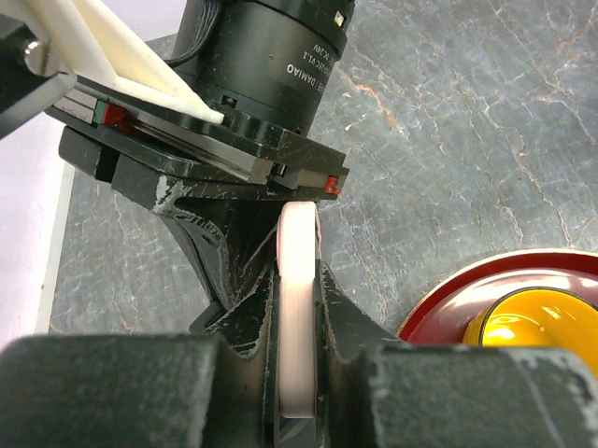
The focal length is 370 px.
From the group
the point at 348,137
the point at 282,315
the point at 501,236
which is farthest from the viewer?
the point at 348,137

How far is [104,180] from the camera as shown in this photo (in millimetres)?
111

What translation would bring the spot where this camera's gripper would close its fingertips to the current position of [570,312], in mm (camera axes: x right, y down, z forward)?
(187, 42, 103)

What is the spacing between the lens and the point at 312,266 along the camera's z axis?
0.121 metres

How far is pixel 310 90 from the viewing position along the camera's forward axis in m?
0.128

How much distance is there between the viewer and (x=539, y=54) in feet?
1.346

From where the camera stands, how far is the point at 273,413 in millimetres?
83

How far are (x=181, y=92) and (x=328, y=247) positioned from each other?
1.006 feet

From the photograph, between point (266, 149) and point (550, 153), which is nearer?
point (266, 149)

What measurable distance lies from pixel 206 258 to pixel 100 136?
67mm

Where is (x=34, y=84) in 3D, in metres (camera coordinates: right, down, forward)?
(-0.048, -0.025, 0.064)

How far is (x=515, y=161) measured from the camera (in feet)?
1.228

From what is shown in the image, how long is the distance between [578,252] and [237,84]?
0.325m

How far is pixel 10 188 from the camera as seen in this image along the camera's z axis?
1.473 feet

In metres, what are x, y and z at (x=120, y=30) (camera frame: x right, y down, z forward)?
(-0.038, -0.040, 0.075)

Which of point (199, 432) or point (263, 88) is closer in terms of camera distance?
point (199, 432)

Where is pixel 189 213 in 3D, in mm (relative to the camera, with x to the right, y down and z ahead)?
(-34, -3, 107)

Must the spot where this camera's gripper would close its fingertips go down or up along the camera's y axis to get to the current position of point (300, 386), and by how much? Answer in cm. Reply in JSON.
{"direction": "down", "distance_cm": 2.9}

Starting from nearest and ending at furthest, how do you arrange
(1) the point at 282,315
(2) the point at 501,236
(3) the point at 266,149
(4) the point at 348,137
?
(3) the point at 266,149, (1) the point at 282,315, (2) the point at 501,236, (4) the point at 348,137

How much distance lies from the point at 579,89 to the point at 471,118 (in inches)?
4.47

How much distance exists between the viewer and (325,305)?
0.328ft

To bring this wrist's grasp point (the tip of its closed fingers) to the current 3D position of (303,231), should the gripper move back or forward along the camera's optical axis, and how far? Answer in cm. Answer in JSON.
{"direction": "back", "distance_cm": 2.4}

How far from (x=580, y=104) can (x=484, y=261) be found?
21.5cm

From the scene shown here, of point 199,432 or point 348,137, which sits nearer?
point 199,432

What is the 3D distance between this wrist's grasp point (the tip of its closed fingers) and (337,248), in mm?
237

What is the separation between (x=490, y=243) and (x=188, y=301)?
317 mm

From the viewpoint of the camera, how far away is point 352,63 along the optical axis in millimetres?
463
